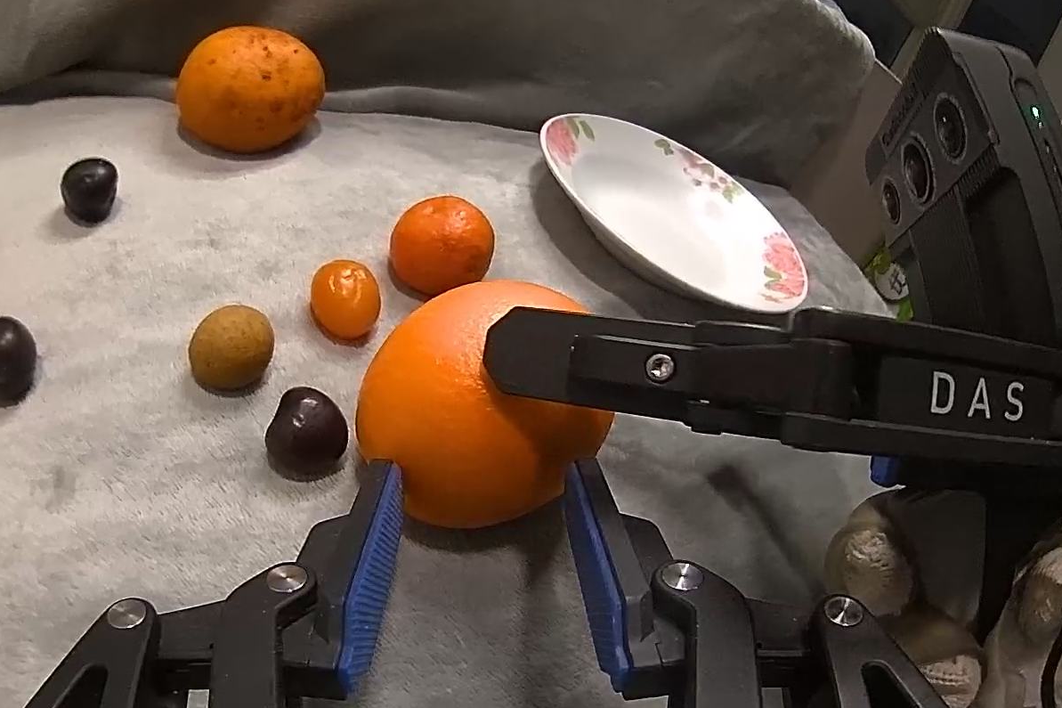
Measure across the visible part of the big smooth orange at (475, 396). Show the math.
Physical span ≈ 6.0 cm
Opposite edges: (448, 290), (508, 519)
Apparent span = √((508 − 448)² + (519 − 290)²) = 237 px
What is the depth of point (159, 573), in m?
0.111
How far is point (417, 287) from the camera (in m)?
0.208
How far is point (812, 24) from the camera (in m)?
0.349
